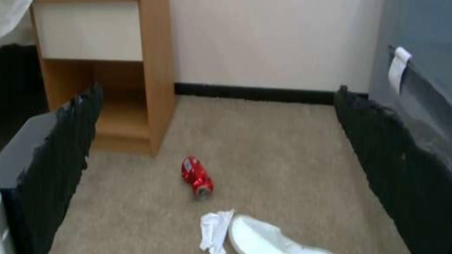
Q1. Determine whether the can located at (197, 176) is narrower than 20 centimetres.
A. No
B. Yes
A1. B.

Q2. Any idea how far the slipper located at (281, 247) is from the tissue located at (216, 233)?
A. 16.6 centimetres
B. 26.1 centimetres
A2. A.

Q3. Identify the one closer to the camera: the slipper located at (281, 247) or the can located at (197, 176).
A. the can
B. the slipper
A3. B.

